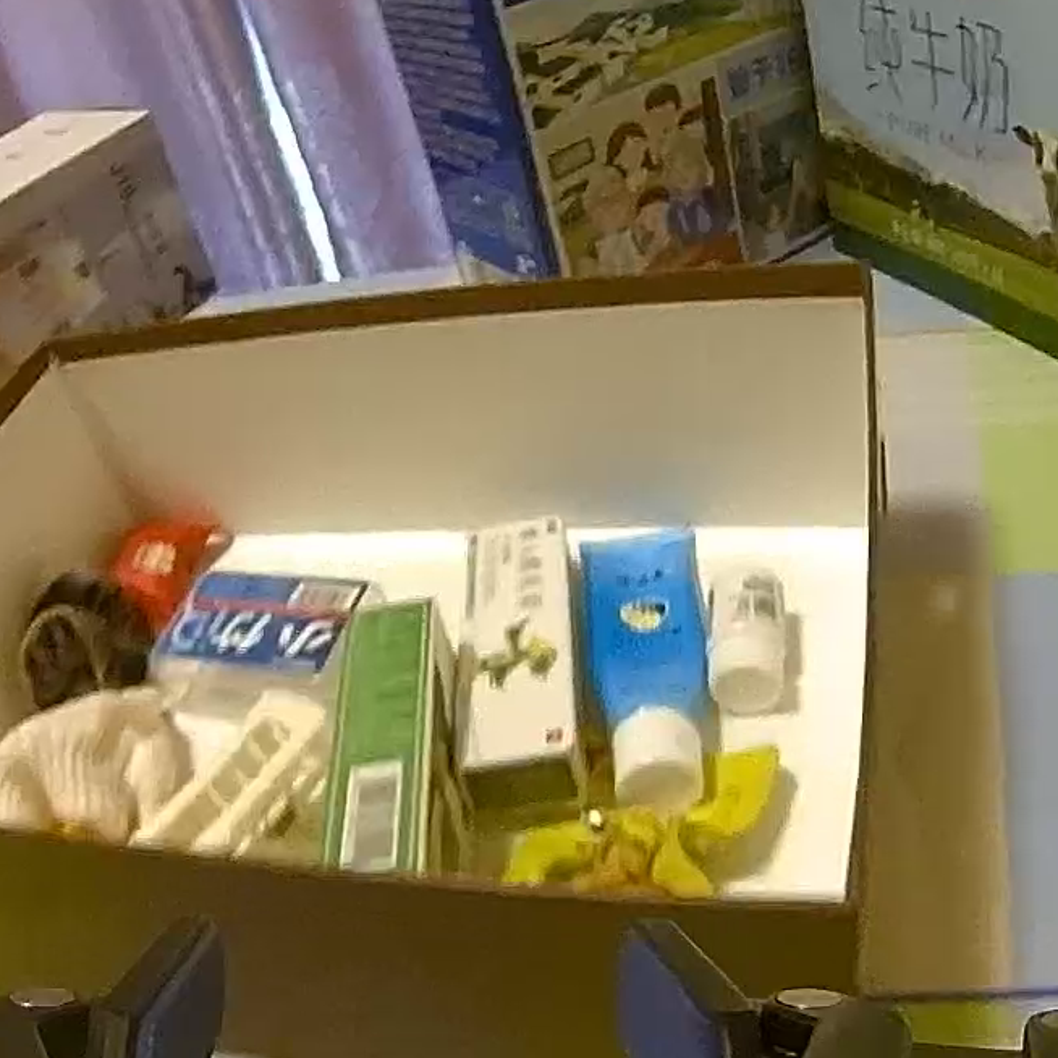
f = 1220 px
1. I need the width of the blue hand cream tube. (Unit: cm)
roughly 4cm
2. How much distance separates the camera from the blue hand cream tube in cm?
roughly 44cm
